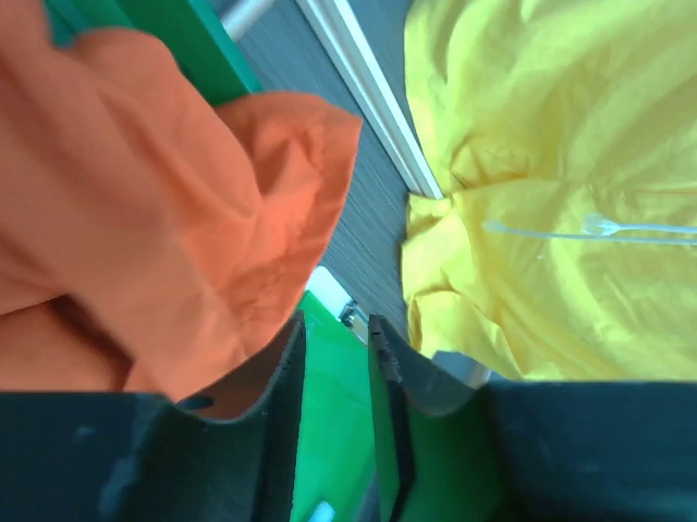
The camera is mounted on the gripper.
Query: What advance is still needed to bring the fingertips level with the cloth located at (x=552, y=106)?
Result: The gripper's remaining advance to be level with the cloth located at (x=552, y=106) is 331 millimeters.
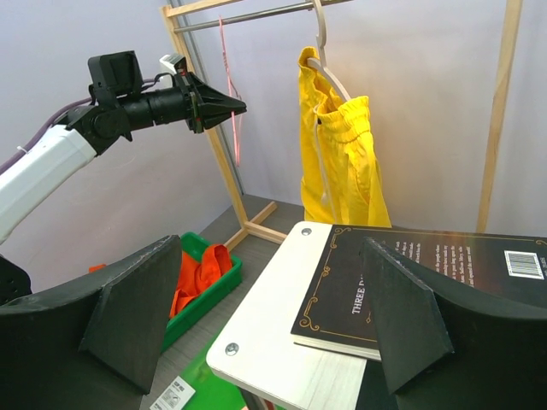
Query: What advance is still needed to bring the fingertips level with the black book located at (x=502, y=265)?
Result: The gripper's remaining advance to be level with the black book located at (x=502, y=265) is 59 millimeters.
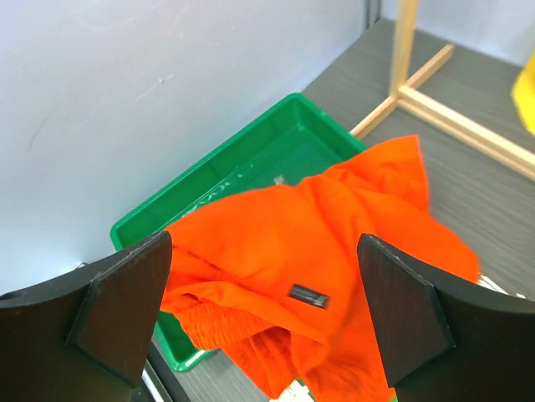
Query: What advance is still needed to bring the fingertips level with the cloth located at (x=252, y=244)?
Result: The gripper's remaining advance to be level with the cloth located at (x=252, y=244) is 101 millimeters.
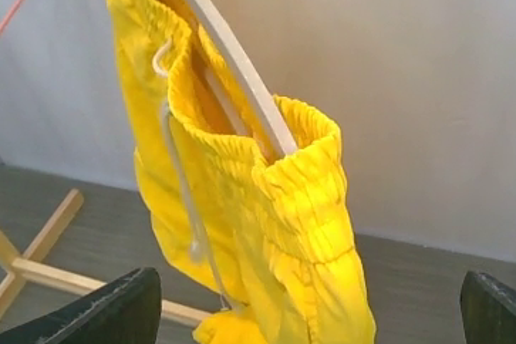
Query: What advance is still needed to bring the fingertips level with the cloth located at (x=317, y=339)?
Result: The gripper's remaining advance to be level with the cloth located at (x=317, y=339) is 42 millimeters.
